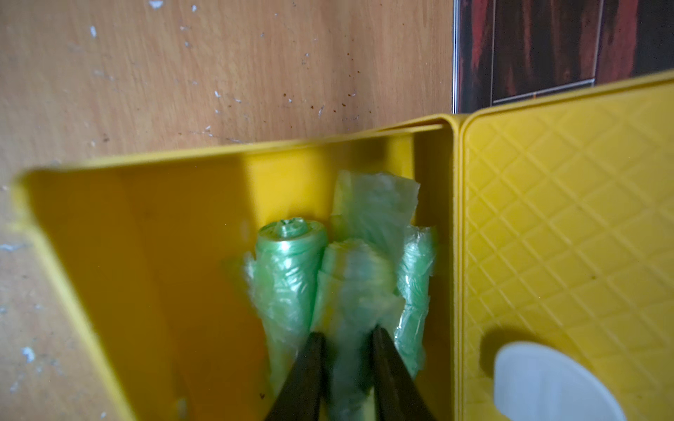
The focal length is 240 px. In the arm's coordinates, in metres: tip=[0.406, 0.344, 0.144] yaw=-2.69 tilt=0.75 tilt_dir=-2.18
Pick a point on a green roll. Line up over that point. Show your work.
Green roll: at (350, 277)
Spot straight below the gripper: (342, 343)
Offset right in the picture: about 0.001 m
Offset up in the picture: about 0.026 m
Picture right, in the arm's axes = (cos(yaw), sin(yaw)) = (cos(-2.69), sin(-2.69)) = (-0.900, -0.436)
Picture up, in the arm's axes = (-sin(yaw), cos(yaw)) = (0.436, -0.900)
Move = offset right * picture right + offset up * picture up = 0.001 * (-0.900, -0.436) + 0.026 * (0.436, -0.900) = (0.010, -0.024) m
Target = tip + move = (0.406, 0.344) + (0.010, -0.024) = (0.416, 0.320) m
Distance to move = sqrt(0.010^2 + (-0.024)^2) = 0.026 m
Lined up to begin with (within 0.02 m)? 0.026 >= 0.02, so no
